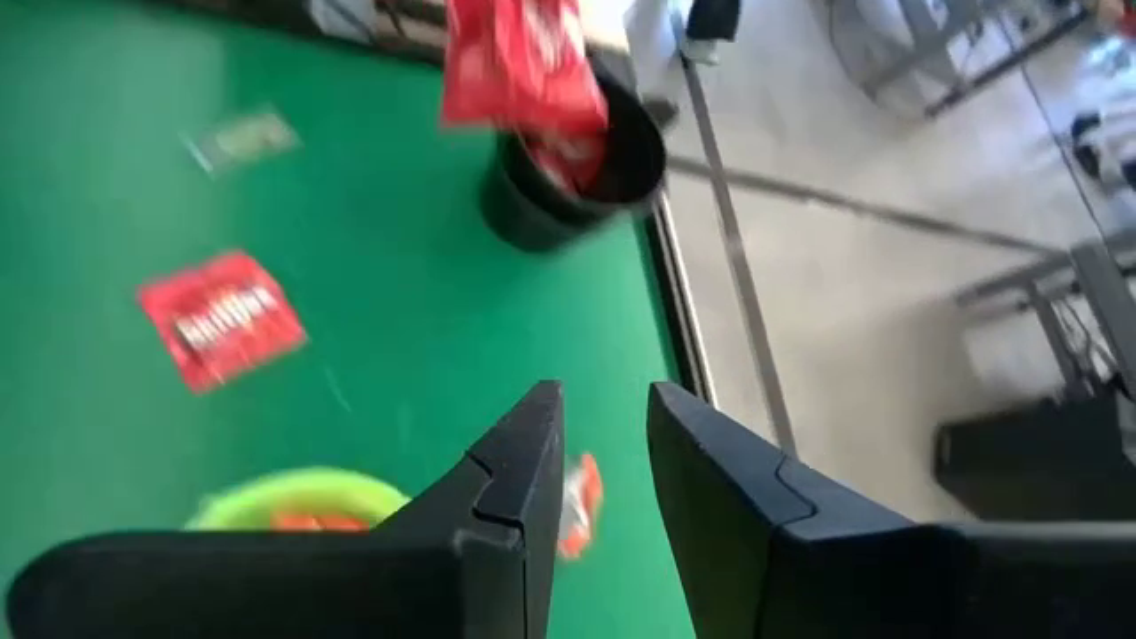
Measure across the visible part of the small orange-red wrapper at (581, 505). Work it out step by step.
Real span ~ 8.0 cm
Endpoints: (576, 559), (587, 453)
Span in the image = sqrt((587 - 576)**2 + (559 - 453)**2) = 107 px
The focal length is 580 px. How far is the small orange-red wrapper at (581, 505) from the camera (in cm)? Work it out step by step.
Distance from the camera = focal length * real span / span in the image = 580 * 8.0 / 107 = 43.4 cm
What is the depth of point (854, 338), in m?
2.15
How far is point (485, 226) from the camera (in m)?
0.52
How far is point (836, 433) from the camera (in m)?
1.90
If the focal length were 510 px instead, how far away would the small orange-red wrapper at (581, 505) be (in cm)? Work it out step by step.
Distance from the camera = focal length * real span / span in the image = 510 * 8.0 / 107 = 38.1 cm
